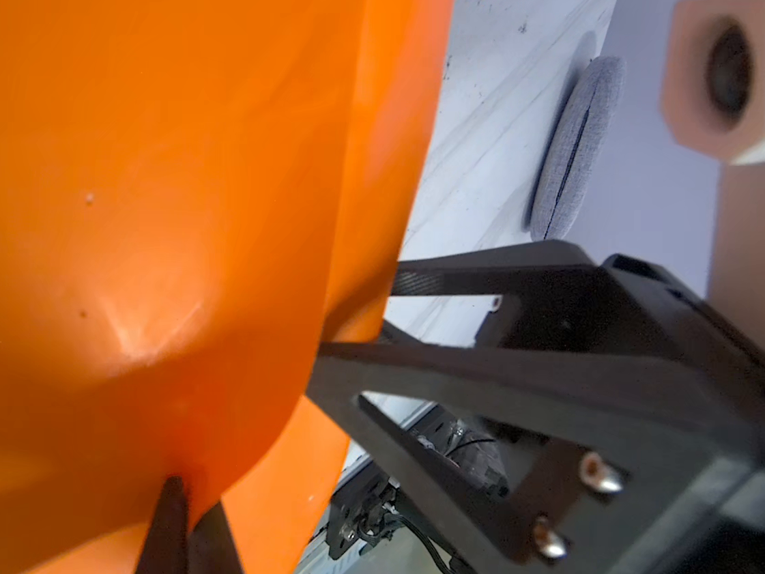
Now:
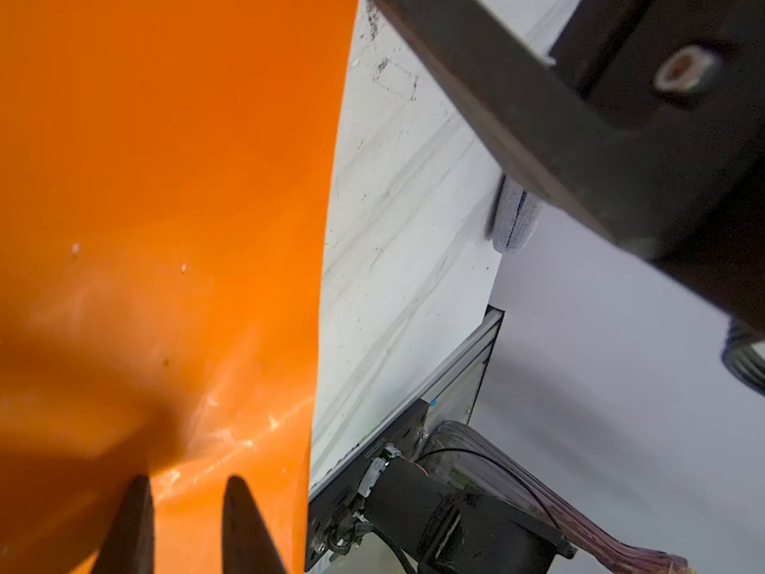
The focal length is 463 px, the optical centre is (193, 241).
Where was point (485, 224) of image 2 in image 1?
[523, 213]
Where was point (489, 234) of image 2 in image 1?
[527, 225]
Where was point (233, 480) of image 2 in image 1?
moved
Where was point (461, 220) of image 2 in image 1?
[497, 208]
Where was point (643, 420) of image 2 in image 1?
hidden
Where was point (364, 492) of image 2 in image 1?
[395, 483]
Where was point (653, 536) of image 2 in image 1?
hidden
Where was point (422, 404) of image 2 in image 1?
hidden
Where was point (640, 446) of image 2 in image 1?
hidden
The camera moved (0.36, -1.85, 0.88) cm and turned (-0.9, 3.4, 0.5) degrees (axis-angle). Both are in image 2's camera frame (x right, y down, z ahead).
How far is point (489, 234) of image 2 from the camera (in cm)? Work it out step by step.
In image 1: (527, 225)
Lens distortion: small
Without the rotation = (527, 225) rotated by (0.9, -3.4, -0.5) degrees = (487, 216)
Shift in y = 216 - 234 = -18 px
Pixels from centre = 216 - 241 = -25 px
Depth = (focal length * move down - pixels from centre * move ahead) / shift = (463 * (-1.85) - (-25) * 0.88) / (-18) = (-856.55 - (-22)) / (-18) = -834.55 / (-18) = 46.4 cm
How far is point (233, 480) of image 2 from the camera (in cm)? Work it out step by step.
In image 1: it moved, so can't triangulate
Estimated depth: about 8.9 cm
